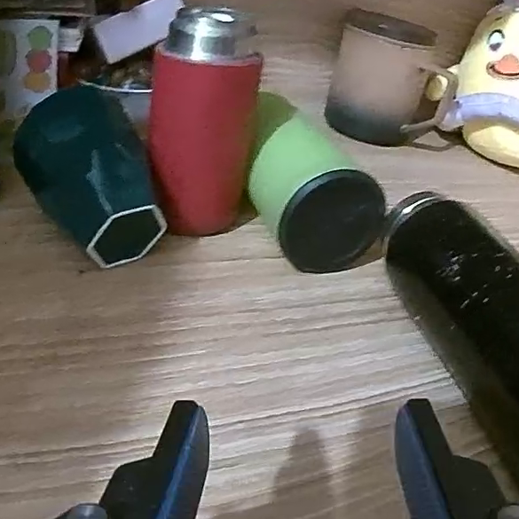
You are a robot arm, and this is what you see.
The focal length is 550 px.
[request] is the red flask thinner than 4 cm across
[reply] no
